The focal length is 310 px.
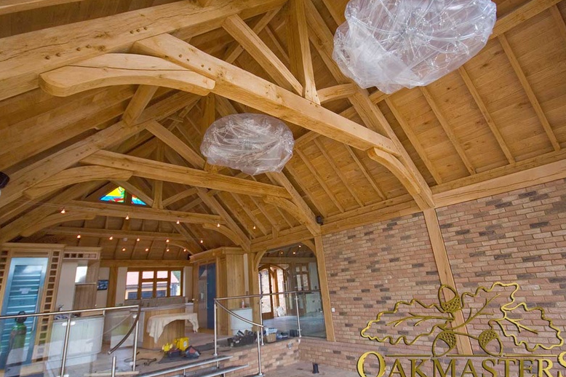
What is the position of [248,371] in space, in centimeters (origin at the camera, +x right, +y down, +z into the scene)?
(-65, 340, 593)

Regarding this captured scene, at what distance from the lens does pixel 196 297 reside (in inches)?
463

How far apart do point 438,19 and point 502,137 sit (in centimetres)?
317

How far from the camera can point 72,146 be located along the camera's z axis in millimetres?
4564

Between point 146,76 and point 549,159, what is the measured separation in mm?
5281

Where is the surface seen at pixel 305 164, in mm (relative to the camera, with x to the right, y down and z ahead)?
(474, -504, 6633)

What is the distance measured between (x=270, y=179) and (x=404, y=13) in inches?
203

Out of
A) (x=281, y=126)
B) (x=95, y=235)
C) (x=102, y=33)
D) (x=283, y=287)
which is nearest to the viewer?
(x=102, y=33)

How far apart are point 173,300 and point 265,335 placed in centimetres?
631

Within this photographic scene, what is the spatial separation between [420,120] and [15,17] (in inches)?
197

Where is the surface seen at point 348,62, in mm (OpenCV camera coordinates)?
(583, -1139, 2820)

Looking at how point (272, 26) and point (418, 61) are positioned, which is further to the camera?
point (272, 26)

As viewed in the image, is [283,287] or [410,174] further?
[283,287]

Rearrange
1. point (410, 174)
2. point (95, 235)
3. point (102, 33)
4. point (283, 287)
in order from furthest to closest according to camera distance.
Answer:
1. point (283, 287)
2. point (95, 235)
3. point (410, 174)
4. point (102, 33)

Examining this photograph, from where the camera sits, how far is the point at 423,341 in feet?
17.4

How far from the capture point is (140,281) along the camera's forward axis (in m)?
12.3

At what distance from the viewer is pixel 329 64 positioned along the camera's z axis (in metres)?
4.89

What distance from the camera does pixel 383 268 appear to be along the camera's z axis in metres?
6.09

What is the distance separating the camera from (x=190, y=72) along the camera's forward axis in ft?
9.05

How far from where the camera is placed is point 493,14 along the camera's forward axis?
7.56 feet

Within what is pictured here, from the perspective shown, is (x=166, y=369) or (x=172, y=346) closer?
(x=166, y=369)

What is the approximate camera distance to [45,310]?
6940 millimetres

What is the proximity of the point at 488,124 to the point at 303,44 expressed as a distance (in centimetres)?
293
